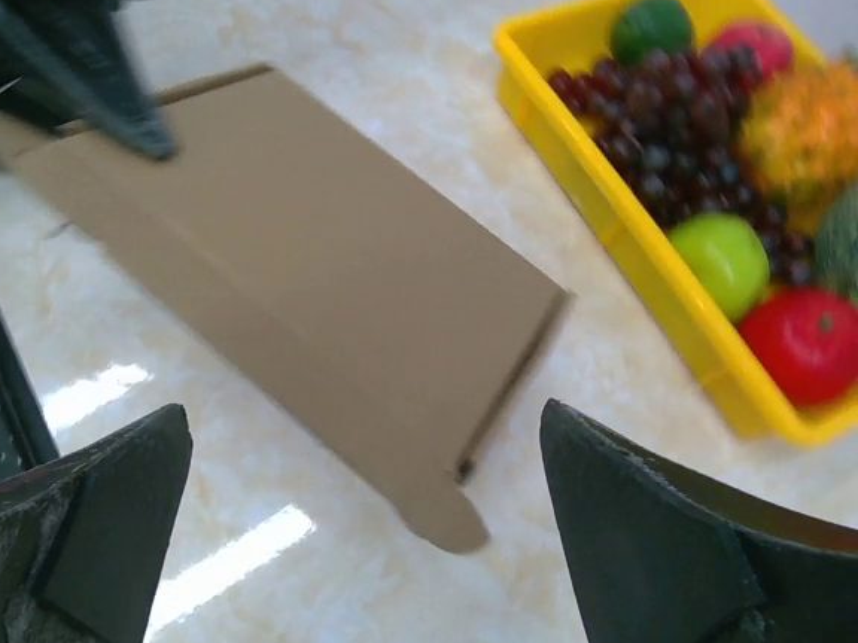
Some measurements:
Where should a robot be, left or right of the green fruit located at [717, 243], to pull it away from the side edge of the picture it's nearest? left
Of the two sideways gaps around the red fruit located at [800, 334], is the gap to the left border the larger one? yes
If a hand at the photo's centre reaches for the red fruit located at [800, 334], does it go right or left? right
